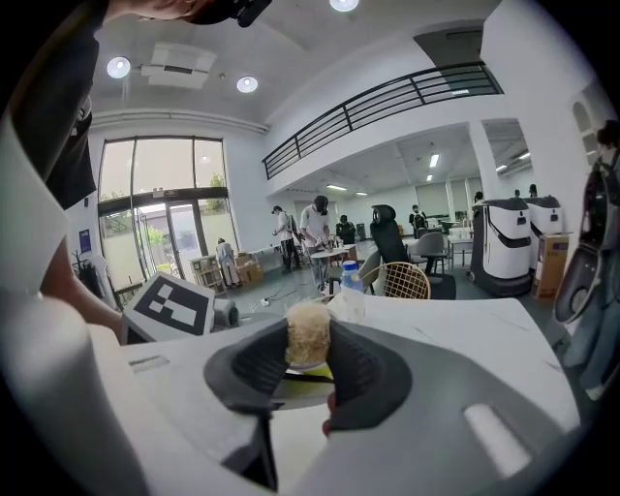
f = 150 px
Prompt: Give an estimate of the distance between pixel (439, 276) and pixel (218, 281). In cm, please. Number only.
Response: 376.3

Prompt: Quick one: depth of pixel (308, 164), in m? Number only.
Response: 3.248

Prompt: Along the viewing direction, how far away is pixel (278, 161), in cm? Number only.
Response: 396.9

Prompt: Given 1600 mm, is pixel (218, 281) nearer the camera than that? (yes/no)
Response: No.

